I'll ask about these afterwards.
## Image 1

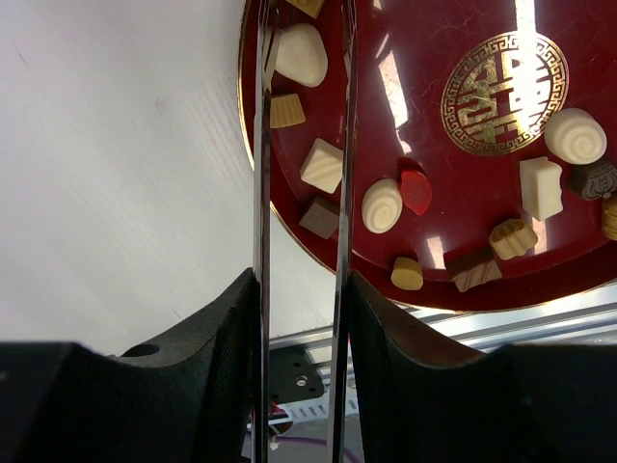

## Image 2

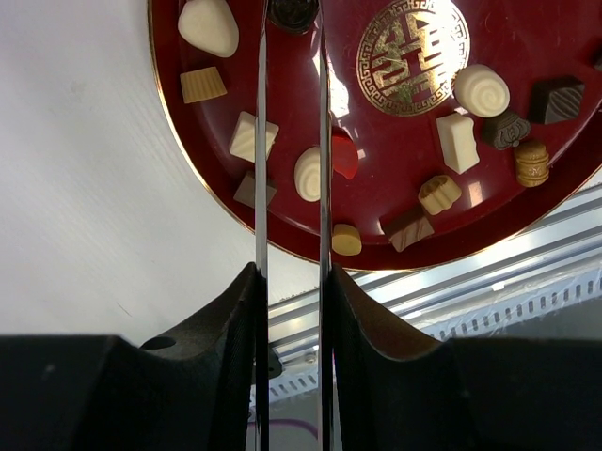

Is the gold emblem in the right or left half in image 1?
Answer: right
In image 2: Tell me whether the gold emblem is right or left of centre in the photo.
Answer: right
